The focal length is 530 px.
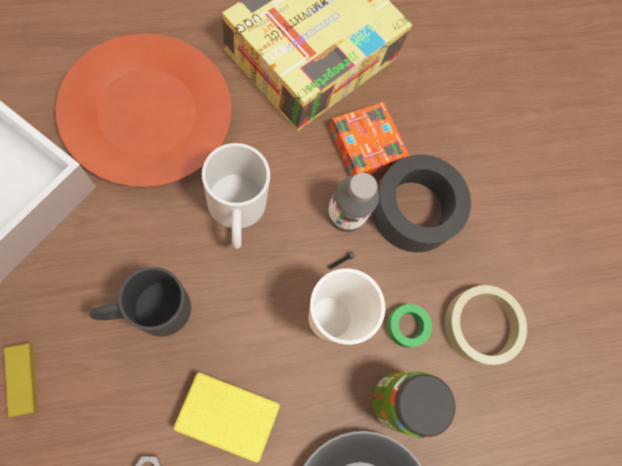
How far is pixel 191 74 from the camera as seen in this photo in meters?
0.697

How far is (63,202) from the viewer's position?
608mm

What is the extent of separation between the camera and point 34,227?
59.1 centimetres

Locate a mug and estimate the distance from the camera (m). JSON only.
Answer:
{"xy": [235, 184], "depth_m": 0.670}

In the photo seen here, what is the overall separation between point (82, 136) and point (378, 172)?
0.377m

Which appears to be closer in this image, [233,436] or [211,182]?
[233,436]

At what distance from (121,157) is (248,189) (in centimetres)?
16.1

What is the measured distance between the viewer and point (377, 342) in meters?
0.643

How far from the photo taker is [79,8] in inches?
28.08

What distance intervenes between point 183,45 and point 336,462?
55.3cm

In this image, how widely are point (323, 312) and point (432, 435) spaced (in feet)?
0.620

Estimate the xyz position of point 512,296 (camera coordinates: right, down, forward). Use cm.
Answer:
(26.0, 8.2, 68.1)

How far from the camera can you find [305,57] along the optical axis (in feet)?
2.126

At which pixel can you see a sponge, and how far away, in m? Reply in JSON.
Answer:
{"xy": [227, 417], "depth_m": 0.575}

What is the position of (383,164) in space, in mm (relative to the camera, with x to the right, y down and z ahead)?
(93, -88, 678)

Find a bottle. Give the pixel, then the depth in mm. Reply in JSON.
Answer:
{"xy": [353, 202], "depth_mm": 596}

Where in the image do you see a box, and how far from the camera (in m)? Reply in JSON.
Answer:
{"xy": [312, 49], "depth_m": 0.652}

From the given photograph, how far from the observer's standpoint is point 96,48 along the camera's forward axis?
683mm

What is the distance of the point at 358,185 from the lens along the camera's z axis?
0.584 metres

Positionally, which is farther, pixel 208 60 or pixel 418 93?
pixel 418 93

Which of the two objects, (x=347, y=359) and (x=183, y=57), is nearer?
(x=347, y=359)
